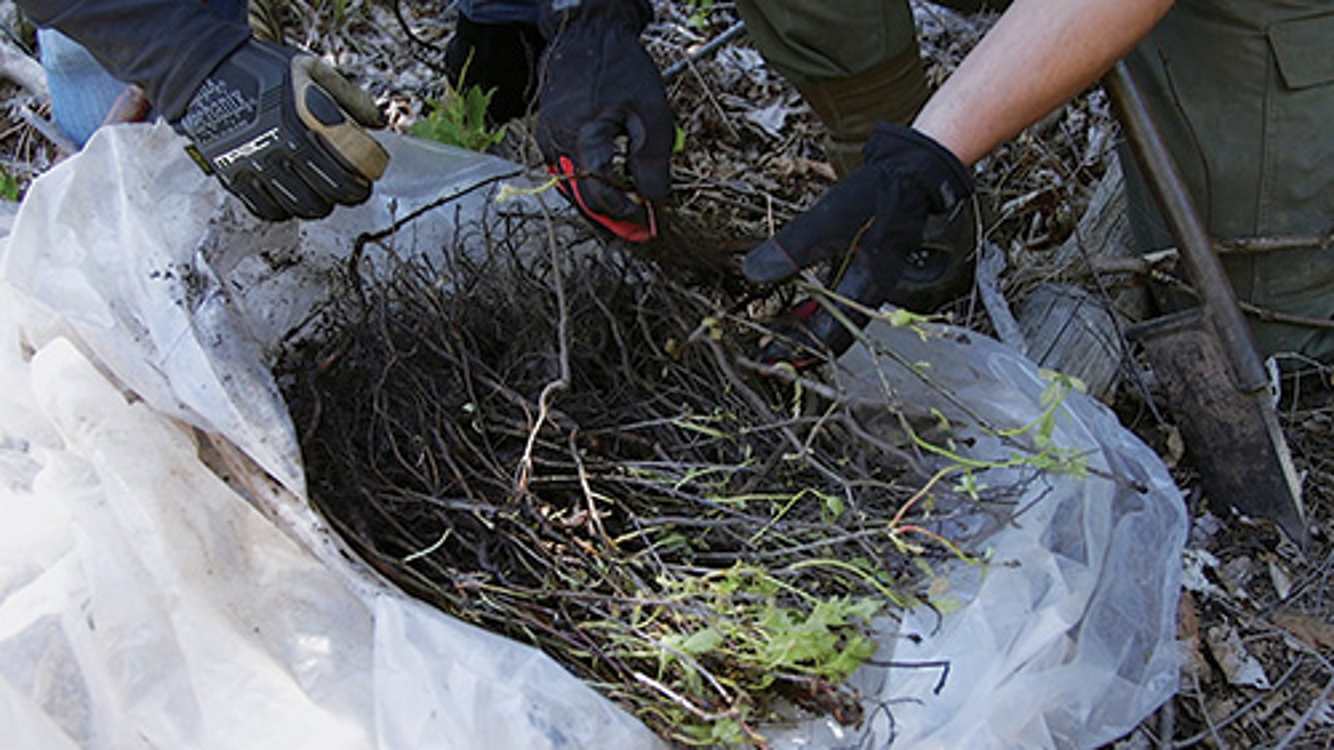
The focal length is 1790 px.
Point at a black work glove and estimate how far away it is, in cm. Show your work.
Pixel: (857, 238)
Edges: (764, 358), (935, 142)
Apparent size = sqrt((935 - 764)**2 + (358 - 142)**2) = 275 px
True size ~ 19.5 cm
Depth = focal length * true size / apparent size = 1790 * 19.5 / 275 = 126.9 cm
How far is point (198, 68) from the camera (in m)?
1.312
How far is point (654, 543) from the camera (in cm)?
121.7
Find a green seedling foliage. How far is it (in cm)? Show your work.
Pixel: (460, 118)
Edges: (412, 126), (502, 126)
Apparent size = 502 - 412 = 90 px
True size ~ 8.4 cm
Depth = focal length * true size / apparent size = 1790 * 8.4 / 90 = 167.1 cm
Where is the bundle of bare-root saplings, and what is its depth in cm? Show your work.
Pixel: (612, 484)
Edges: (324, 334), (895, 612)
Apparent size = sqrt((895 - 324)**2 + (612 - 334)**2) = 635 px
True size ~ 44.2 cm
Depth = focal length * true size / apparent size = 1790 * 44.2 / 635 = 124.6 cm
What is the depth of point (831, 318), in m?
1.268
